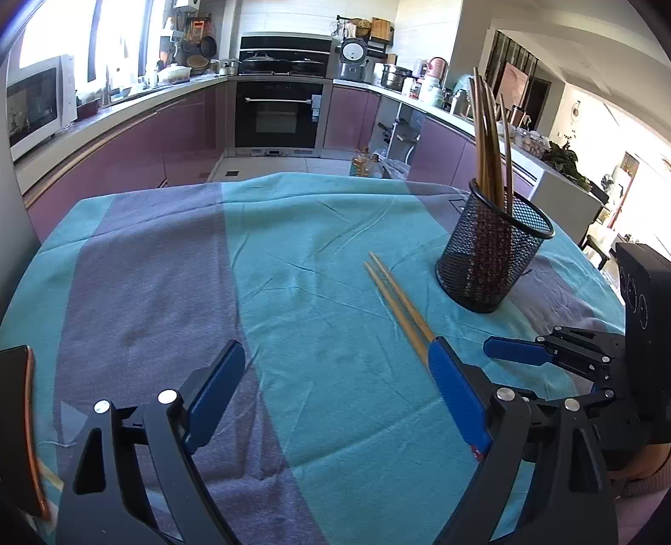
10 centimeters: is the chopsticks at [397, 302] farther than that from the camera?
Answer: Yes.
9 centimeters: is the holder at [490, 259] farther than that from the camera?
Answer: Yes.
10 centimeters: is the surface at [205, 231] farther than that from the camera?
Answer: Yes.
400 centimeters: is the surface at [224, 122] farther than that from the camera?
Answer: No.
